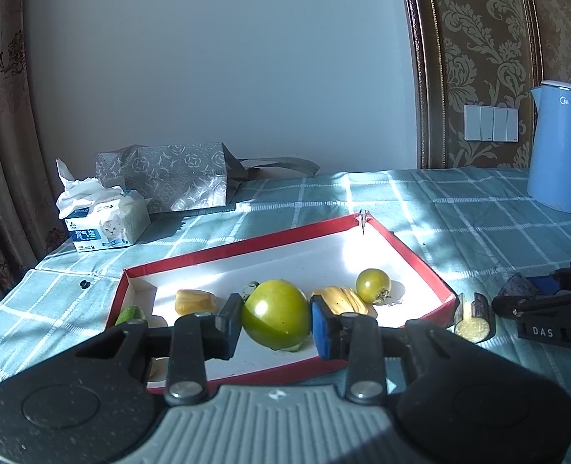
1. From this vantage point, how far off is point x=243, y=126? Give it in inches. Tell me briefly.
Roughly 31.3 inches.
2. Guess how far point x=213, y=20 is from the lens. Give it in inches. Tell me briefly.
26.1 inches.
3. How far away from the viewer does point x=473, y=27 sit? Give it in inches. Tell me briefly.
Approximately 20.6 inches.
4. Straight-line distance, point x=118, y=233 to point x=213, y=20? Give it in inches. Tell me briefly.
Roughly 23.9 inches in a straight line.
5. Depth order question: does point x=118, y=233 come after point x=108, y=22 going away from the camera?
Nope
